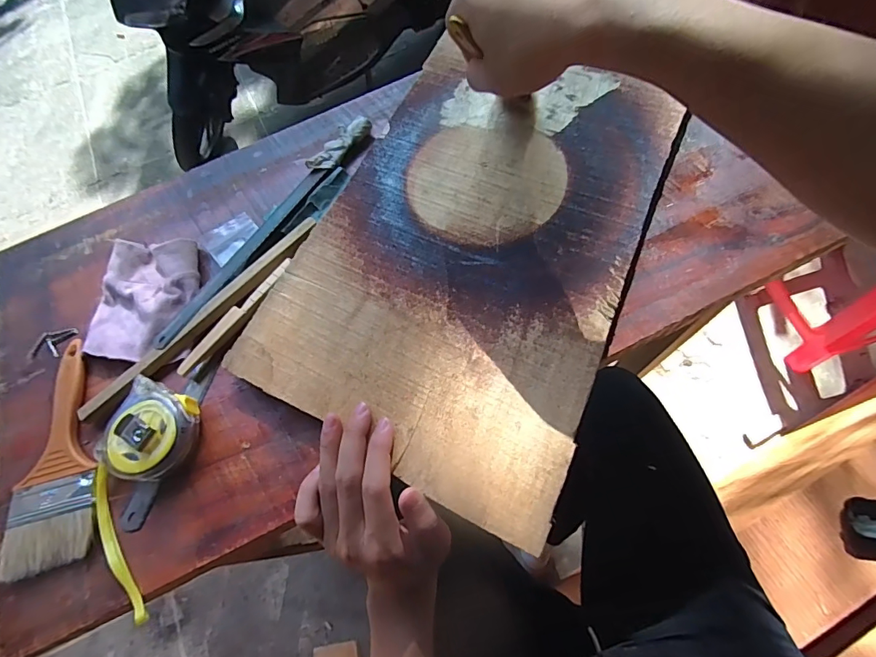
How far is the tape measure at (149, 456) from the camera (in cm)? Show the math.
Opposite edges: (197, 400), (135, 622)
Actual size ~ 17.5 cm
Size in pixels = sqrt((197 - 135)**2 + (622 - 400)**2) = 230 px
Focal length ~ 440 px
Distance from the camera = focal length * actual size / size in pixels = 440 * 17.5 / 230 = 33.5 cm
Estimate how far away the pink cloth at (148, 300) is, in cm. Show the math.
Opposite edges: (136, 242), (136, 362)
Actual size ~ 11.2 cm
Size in pixels = 362 - 242 = 120 px
Distance from the camera = focal length * actual size / size in pixels = 440 * 11.2 / 120 = 41.1 cm
